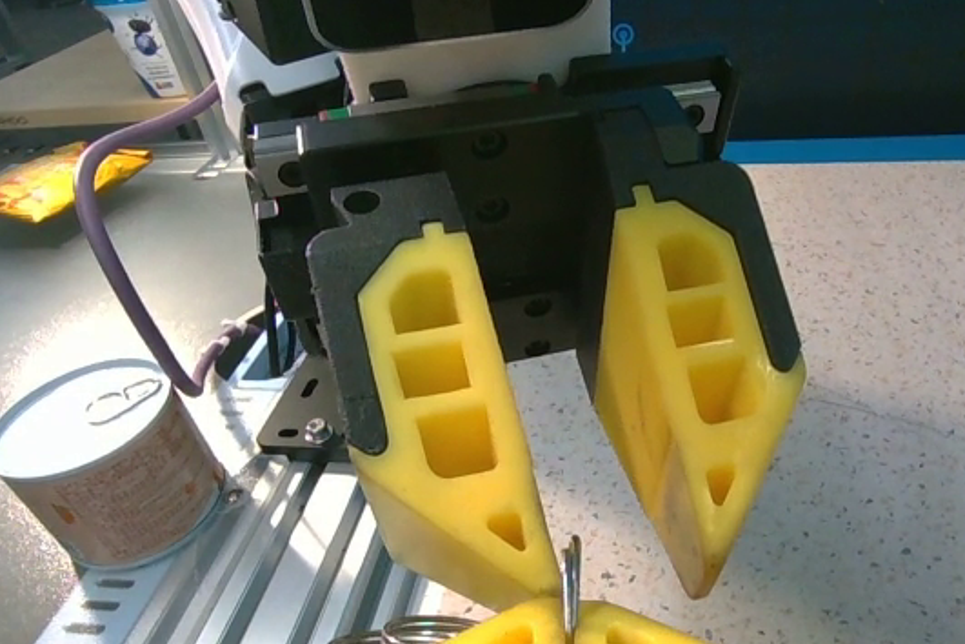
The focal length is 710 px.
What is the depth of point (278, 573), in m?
0.313
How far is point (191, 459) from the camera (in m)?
0.322
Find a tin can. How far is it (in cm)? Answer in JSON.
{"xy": [100, 450], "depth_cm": 28.5}
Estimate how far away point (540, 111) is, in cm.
13.3
